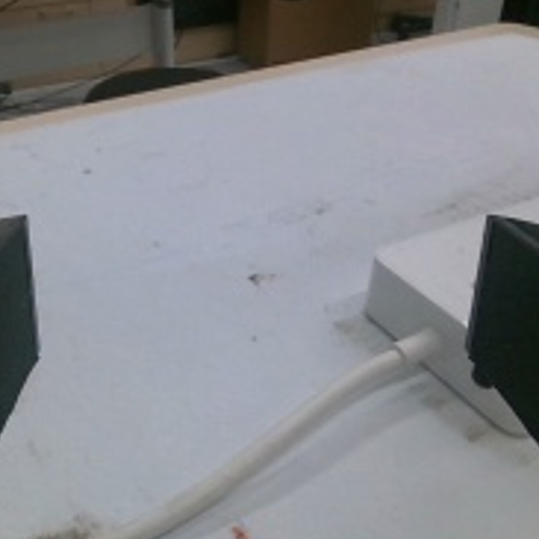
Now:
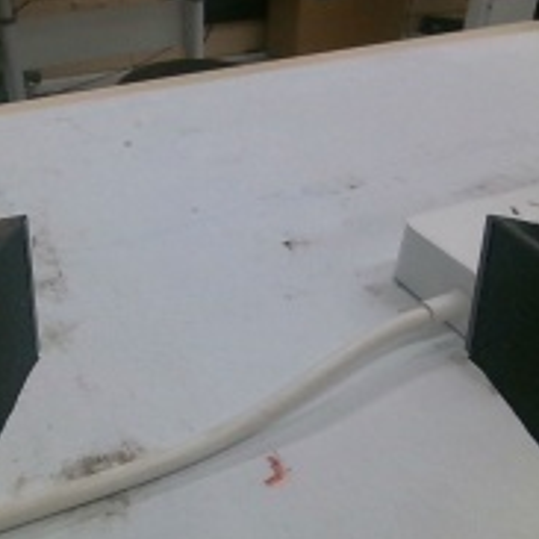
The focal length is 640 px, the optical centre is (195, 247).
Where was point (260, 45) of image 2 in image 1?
[232, 49]
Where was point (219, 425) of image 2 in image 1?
[179, 495]
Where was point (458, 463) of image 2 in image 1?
[435, 526]
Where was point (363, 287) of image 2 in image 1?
[333, 324]
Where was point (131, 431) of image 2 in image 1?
[84, 504]
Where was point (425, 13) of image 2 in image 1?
[394, 11]
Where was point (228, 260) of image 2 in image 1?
[190, 299]
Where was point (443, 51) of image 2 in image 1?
[410, 59]
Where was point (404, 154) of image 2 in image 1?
[373, 173]
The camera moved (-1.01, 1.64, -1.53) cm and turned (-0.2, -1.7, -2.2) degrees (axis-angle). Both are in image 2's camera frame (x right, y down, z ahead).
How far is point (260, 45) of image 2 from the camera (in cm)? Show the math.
In image 1: (232, 49)
Lens distortion: small
Without the rotation = (232, 49) rotated by (0.2, 1.7, 2.2) degrees = (259, 48)
Parallax in y = 48 - 45 = 3 px, too small to triangulate
Depth by eye ≈ 287.2 cm
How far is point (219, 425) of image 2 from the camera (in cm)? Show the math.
In image 1: (179, 495)
Lens distortion: small
Without the rotation = (179, 495) rotated by (0.2, 1.7, 2.2) degrees = (189, 492)
Parallax in y = 492 - 425 = 67 px
Pixels from centre = 492 - 247 = 245 px
Depth = (focal length × move down - pixels from centre × move ahead) / parallax = (640 × 1.64 - 245 × (-1.53)) / 67 = (1049.6 - (-374.85)) / 67 = 1424.45 / 67 = 21.3 cm
